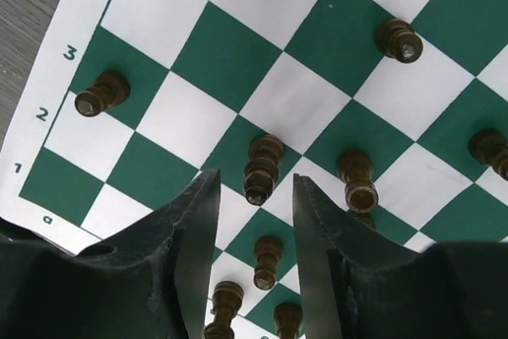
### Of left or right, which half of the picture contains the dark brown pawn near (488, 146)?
right

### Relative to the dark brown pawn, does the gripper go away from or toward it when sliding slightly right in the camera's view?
toward

